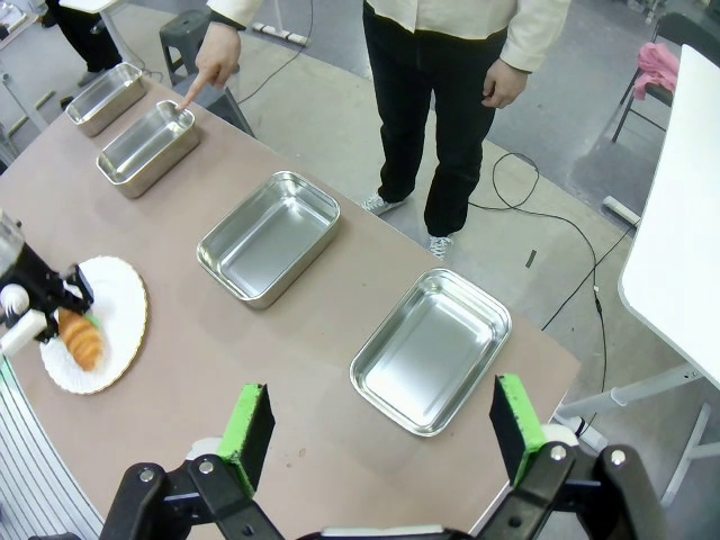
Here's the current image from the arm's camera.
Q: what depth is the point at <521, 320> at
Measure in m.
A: The point at <521, 320> sits about 0.519 m away.
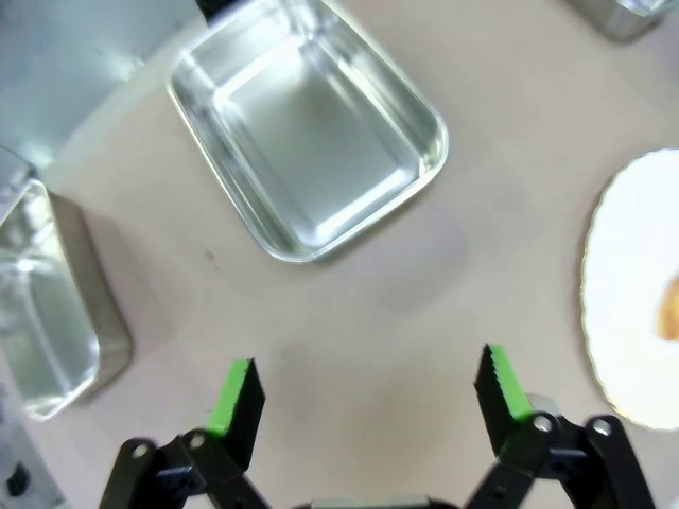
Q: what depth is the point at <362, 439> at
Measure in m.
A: The point at <362, 439> sits about 0.249 m away.
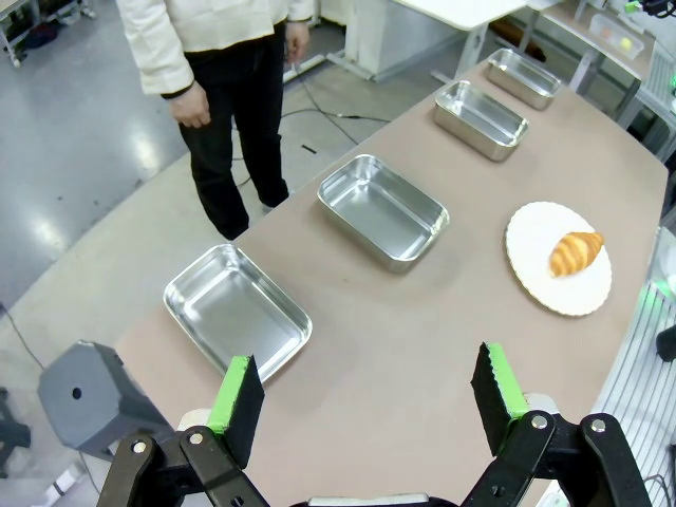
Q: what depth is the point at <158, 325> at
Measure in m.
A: The point at <158, 325> sits about 0.502 m away.
